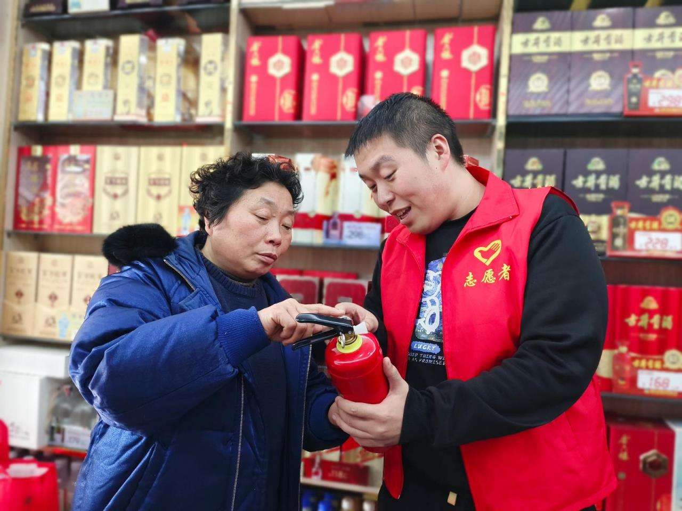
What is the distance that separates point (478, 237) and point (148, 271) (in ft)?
2.45

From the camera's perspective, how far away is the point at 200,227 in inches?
53.6

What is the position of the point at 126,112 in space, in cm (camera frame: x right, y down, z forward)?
(-106, -71, 245)

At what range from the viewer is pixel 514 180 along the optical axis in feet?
6.77

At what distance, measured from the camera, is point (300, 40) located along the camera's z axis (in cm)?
233

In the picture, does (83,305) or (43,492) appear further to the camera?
(83,305)

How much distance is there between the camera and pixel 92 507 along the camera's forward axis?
3.44ft

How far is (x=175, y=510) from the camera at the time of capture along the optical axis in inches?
40.7

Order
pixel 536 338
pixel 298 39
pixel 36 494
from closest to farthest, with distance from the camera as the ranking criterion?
pixel 536 338 < pixel 36 494 < pixel 298 39

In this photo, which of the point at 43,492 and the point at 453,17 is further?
the point at 453,17

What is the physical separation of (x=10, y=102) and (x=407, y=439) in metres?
2.68

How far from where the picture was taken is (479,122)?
2141 millimetres

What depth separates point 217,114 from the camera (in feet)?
7.79

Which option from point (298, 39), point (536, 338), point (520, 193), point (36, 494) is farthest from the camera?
point (298, 39)

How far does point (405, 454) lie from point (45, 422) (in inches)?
81.1

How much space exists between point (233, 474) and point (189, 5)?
7.29 ft

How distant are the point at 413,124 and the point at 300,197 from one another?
0.40 meters

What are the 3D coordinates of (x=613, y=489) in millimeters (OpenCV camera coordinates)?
(598, 515, 1091)

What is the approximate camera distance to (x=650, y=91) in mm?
1977

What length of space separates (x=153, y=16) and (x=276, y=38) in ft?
2.36

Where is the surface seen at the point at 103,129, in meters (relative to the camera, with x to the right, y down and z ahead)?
(-1.34, -0.71, 2.80)

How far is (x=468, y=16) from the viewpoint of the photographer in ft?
7.89

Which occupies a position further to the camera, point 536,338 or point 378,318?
point 378,318
